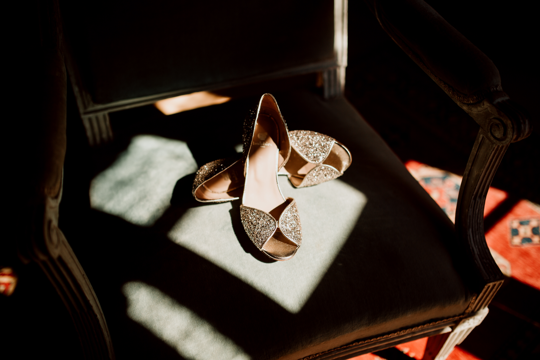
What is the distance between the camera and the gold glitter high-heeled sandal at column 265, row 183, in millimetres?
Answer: It's about 514 mm away.
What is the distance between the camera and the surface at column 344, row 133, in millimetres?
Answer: It's about 577 mm away.
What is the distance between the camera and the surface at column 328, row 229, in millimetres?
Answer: It's about 467 mm away.
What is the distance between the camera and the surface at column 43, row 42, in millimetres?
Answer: It's about 456 mm away.
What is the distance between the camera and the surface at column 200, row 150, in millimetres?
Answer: It's about 551 mm away.
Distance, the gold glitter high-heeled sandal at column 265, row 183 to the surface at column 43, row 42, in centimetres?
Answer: It comes to 31.5 cm.
